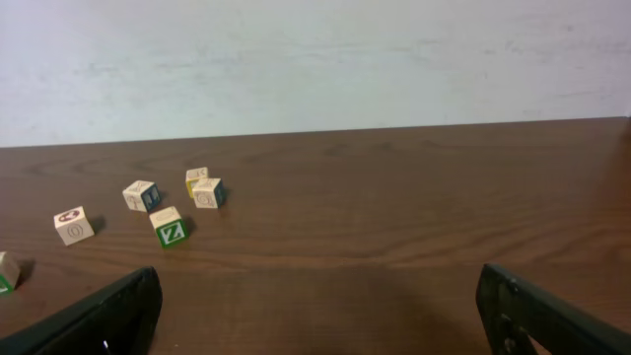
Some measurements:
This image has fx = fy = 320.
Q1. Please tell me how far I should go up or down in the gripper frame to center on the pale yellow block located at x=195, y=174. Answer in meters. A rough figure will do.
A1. For the arm to point straight at the pale yellow block located at x=195, y=174, its up/down shift in the end effector's frame is 0.11m down.

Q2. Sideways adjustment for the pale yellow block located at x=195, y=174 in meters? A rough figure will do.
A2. The horizontal offset in the image from the tool tip to the pale yellow block located at x=195, y=174 is 0.16m to the left.

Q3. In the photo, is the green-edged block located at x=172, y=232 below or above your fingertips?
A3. The green-edged block located at x=172, y=232 appears above the fingertips in the photo.

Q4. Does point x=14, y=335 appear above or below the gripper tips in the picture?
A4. Point x=14, y=335 appears below the gripper tips in the picture.

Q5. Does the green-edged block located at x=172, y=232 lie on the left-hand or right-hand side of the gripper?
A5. In this image, the green-edged block located at x=172, y=232 sits on the gripper's left.

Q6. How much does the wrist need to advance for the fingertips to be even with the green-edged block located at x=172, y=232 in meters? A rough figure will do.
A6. Along where the gripper points, the separation between its tips and the green-edged block located at x=172, y=232 is 0.23m.

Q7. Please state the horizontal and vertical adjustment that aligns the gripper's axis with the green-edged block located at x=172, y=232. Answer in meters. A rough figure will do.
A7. To line the gripper up with the green-edged block located at x=172, y=232 in its own frame, it should move 0.16m to the left and 0.14m down.

